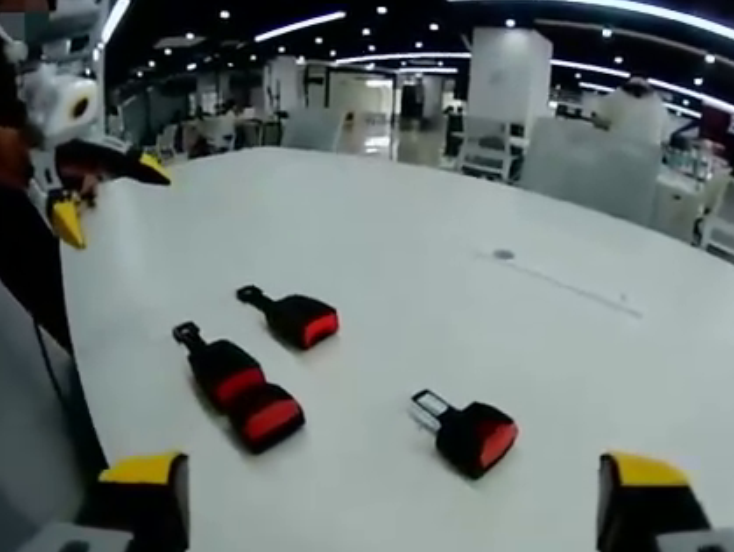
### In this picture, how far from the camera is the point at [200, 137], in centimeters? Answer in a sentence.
The range from the camera to the point at [200, 137] is 504 centimeters.

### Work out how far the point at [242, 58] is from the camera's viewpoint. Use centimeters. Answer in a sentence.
The range from the camera to the point at [242, 58] is 572 centimeters.

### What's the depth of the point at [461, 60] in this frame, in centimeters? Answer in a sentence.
The distance between the camera and the point at [461, 60] comes out to 564 centimeters.

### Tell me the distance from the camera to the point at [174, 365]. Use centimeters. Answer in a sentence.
The distance between the camera and the point at [174, 365] comes out to 33 centimeters.

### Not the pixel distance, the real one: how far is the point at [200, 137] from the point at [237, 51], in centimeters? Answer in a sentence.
The straight-line distance between the point at [200, 137] and the point at [237, 51] is 207 centimeters.

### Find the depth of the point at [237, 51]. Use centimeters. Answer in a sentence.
The estimated depth of the point at [237, 51] from the camera is 561 centimeters.

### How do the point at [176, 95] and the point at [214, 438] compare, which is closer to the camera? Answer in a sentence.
Measured from the camera, the closer of the point at [176, 95] and the point at [214, 438] is the point at [214, 438].

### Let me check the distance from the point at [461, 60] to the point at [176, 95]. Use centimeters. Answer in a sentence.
The distance separating the point at [461, 60] and the point at [176, 95] is roughly 507 centimeters.

